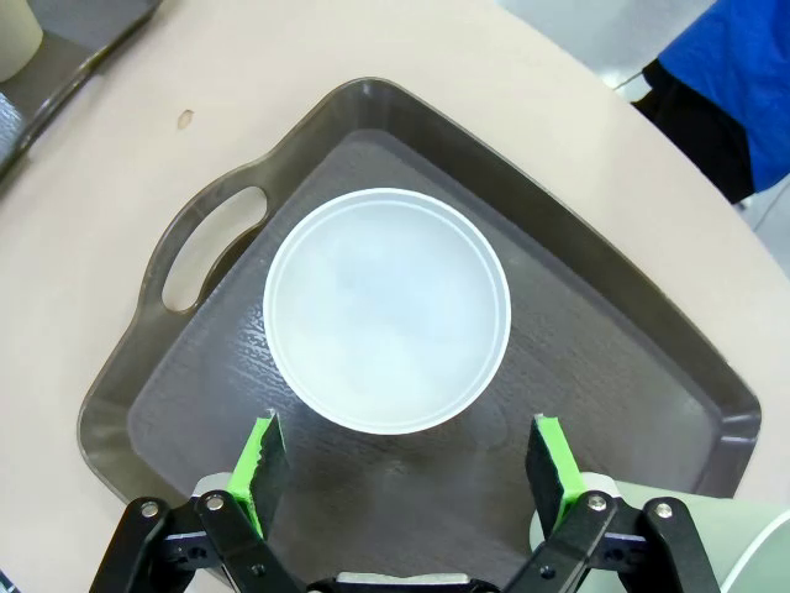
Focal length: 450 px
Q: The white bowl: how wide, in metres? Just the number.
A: 0.114
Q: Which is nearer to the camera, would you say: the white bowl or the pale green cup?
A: pale green cup
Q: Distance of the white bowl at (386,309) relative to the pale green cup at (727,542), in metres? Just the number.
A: 0.197
